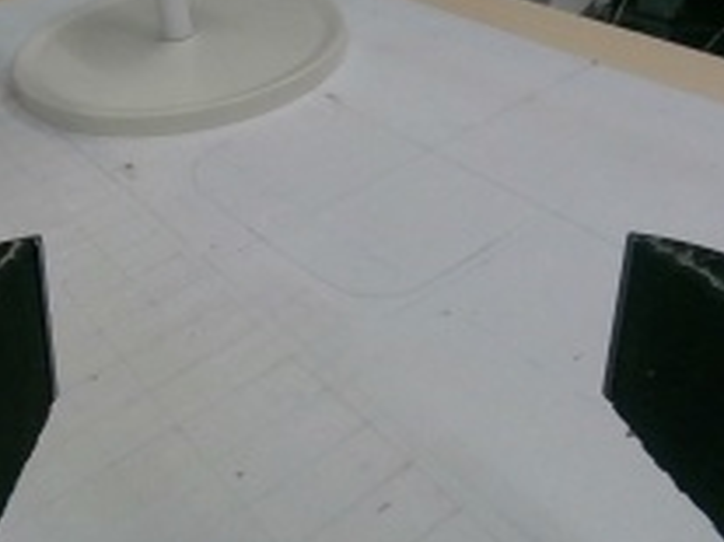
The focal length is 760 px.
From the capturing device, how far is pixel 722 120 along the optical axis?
385mm

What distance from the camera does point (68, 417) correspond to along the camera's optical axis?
0.246 metres

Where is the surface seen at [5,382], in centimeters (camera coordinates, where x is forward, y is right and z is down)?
(8.3, -4.1, 1.3)

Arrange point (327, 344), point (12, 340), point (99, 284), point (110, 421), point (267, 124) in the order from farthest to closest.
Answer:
1. point (267, 124)
2. point (99, 284)
3. point (327, 344)
4. point (110, 421)
5. point (12, 340)

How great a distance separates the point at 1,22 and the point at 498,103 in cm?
36.9

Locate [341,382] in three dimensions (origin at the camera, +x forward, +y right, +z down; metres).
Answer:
(0.259, -0.008, 0.038)

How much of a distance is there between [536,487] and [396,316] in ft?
0.265

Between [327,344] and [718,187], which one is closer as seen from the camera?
[327,344]

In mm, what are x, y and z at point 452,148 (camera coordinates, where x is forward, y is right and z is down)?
(373, 42, -59)

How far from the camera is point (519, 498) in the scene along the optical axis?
0.739 ft

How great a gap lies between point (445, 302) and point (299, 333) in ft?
0.183

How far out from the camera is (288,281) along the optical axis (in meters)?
0.299

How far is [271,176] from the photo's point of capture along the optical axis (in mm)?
358

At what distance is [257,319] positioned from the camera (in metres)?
0.283

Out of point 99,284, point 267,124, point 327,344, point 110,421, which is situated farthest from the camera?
point 267,124

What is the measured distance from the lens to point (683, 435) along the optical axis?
9.3cm

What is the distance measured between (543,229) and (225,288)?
13.2 cm

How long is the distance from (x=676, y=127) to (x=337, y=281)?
0.628ft

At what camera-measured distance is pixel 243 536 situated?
0.214 m

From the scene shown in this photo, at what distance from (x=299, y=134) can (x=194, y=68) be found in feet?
0.292

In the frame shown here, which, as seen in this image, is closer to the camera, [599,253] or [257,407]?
[257,407]

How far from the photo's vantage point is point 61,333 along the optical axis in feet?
0.908
